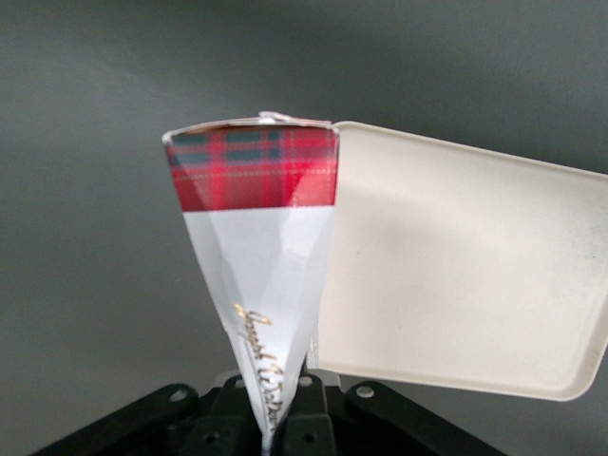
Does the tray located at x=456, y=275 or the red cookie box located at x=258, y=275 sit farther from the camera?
tray
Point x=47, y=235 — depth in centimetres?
36.9
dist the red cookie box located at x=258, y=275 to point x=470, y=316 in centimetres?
39.2
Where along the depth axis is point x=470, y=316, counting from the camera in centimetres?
41.7
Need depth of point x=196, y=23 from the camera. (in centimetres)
33.8
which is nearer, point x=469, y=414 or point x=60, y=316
point x=60, y=316
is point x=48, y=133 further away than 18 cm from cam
yes
